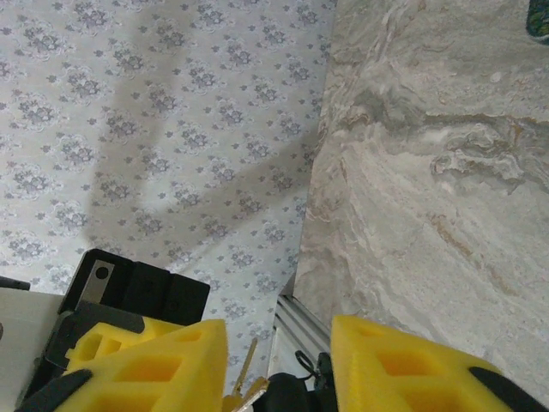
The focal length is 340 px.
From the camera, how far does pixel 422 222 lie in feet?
1.284

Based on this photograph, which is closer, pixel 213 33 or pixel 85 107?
pixel 85 107

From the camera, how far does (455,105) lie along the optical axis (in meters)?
0.364

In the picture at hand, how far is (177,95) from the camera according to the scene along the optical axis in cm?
62.6

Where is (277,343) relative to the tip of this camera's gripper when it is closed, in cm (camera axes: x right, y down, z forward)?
(0.3, 26.9, 64.7)

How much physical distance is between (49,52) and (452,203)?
64.5cm

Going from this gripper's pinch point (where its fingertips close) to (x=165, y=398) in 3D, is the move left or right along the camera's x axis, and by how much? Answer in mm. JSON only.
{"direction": "left", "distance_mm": 20}

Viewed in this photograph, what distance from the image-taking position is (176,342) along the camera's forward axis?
7.6 centimetres

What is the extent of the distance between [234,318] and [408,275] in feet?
1.444

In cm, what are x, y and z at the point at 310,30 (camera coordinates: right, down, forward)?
(7.2, -36.9, 69.9)

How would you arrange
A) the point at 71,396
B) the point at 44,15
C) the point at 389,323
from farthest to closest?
1. the point at 44,15
2. the point at 389,323
3. the point at 71,396

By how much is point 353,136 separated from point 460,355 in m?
0.502

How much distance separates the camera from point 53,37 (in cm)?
54.7

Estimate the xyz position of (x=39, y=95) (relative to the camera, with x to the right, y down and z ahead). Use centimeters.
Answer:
(-39.1, -18.4, 55.0)

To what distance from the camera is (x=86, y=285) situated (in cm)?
16.4

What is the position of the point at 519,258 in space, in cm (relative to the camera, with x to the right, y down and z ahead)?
(21.2, 4.5, 28.8)

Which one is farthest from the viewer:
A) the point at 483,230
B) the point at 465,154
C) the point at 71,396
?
the point at 465,154

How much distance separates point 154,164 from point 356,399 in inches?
24.50

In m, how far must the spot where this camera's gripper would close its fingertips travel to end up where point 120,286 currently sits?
0.114

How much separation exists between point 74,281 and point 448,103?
390mm

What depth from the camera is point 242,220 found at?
70.4cm

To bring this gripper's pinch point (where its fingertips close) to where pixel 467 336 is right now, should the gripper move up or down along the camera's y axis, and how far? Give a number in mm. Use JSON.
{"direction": "down", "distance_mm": 91}

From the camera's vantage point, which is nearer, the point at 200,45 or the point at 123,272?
the point at 123,272

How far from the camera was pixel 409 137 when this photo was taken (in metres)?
0.424

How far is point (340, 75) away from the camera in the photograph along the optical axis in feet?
1.957

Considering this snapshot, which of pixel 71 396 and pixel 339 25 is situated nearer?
pixel 71 396

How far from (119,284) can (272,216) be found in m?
0.560
